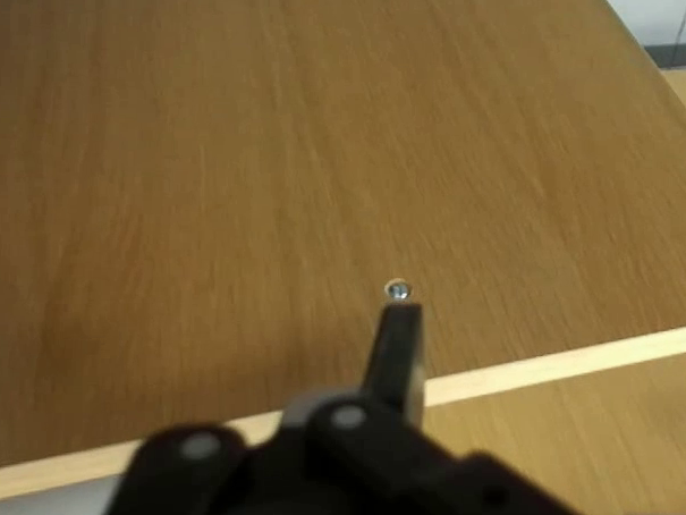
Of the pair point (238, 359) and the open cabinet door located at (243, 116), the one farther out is the open cabinet door located at (243, 116).
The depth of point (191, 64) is 18.7 inches.
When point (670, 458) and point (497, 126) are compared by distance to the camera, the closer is point (497, 126).
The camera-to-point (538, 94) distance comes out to 17.8 inches.
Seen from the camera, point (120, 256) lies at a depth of 14.8 inches.
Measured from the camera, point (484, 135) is 16.9 inches away.
